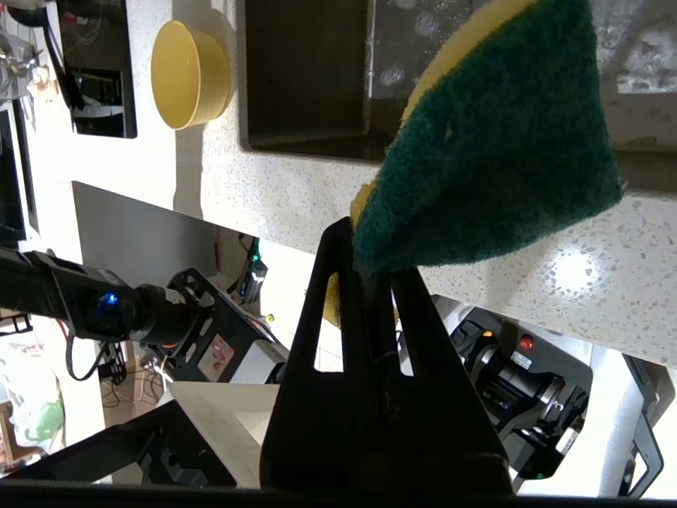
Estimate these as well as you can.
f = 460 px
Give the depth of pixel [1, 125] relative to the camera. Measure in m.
1.083

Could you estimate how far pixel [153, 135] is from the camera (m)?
0.694

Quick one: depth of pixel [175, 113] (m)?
0.568

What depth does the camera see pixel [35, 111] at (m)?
1.072

